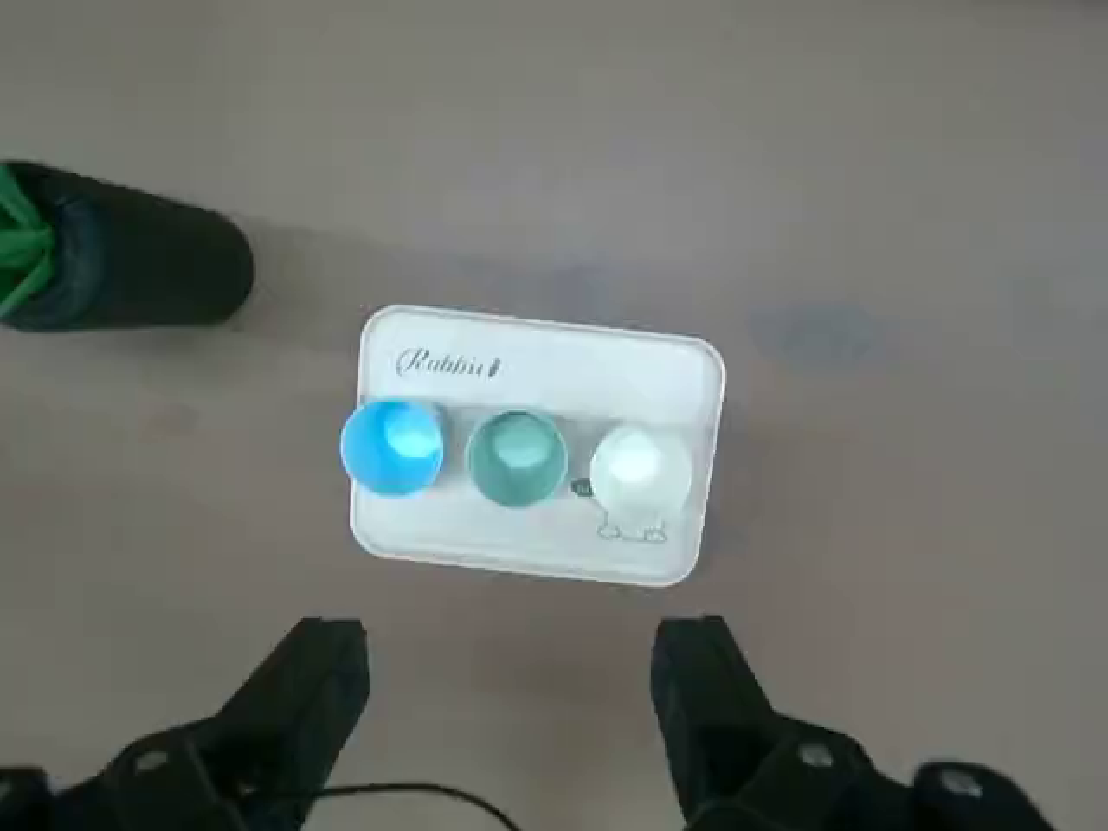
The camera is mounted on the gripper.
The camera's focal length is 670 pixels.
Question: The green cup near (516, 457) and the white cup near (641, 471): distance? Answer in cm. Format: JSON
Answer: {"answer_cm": 11.3}

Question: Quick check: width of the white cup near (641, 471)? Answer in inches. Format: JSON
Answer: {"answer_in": 3.4}

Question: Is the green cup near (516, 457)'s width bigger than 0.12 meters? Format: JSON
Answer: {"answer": false}

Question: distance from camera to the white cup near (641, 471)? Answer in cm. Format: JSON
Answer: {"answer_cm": 58.3}

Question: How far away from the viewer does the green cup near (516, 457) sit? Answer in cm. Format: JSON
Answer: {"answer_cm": 54.5}

